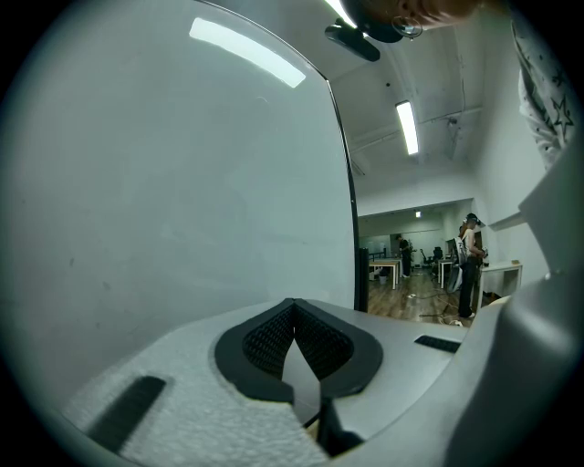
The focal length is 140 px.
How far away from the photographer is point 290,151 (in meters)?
0.165

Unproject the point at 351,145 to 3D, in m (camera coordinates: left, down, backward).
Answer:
(-1.276, -1.843, -2.529)

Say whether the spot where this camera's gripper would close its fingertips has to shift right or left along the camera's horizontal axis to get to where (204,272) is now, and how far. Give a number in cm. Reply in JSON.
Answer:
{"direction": "left", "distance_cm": 7.3}

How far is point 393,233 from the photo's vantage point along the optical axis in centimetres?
457.7

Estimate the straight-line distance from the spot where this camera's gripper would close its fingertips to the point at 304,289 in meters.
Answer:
0.047

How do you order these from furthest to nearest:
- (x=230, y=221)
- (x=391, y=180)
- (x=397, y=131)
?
(x=391, y=180)
(x=397, y=131)
(x=230, y=221)

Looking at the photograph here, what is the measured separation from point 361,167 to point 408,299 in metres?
3.427

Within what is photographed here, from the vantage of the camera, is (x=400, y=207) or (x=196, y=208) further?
(x=400, y=207)

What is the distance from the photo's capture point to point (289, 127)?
0.555 ft

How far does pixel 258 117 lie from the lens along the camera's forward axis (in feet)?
0.438

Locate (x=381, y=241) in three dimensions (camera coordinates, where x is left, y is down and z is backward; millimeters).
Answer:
(-3503, 376, -4815)

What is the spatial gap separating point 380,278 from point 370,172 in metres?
3.408

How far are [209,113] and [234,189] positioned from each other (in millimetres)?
82

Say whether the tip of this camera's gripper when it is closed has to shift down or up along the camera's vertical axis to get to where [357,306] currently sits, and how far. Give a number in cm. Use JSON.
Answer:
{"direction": "down", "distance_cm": 9.0}

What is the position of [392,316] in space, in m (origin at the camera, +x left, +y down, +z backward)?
(-1.829, 1.535, -1.939)

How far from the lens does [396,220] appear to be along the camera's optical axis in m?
4.527

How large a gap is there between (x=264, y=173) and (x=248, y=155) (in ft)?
0.079

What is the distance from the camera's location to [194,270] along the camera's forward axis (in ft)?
0.281

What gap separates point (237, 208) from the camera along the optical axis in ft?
0.371

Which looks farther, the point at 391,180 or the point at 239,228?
the point at 391,180

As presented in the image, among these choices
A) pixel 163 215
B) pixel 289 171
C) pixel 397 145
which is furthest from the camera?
pixel 397 145

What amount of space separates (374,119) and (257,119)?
9.484 ft

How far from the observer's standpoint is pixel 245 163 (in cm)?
12.0

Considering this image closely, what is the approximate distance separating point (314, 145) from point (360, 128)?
2.872m

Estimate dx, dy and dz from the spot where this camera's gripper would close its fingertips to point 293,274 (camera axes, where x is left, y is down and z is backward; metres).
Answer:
(0.006, -0.007, -0.036)

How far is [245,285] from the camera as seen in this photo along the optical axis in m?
0.110

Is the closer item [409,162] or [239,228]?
[239,228]
